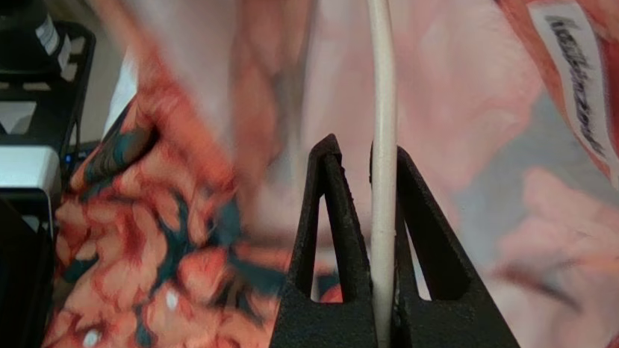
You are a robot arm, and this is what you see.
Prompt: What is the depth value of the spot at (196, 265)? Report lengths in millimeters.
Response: The depth is 370 millimeters.

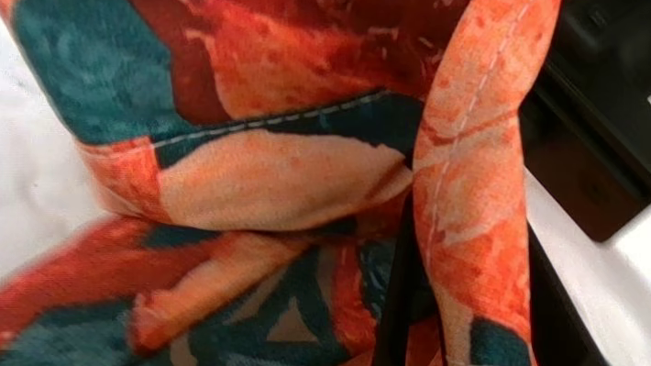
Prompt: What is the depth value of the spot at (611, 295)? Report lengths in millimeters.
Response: The depth is 433 millimeters.

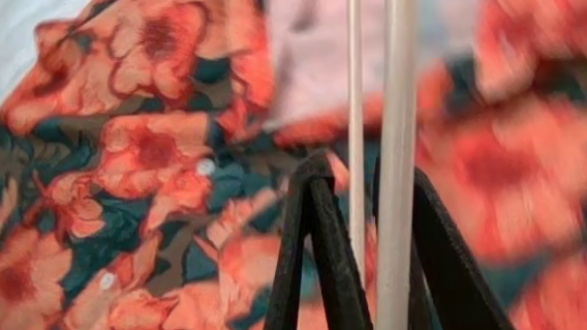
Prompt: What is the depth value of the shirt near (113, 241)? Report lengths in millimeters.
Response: The depth is 449 millimeters.

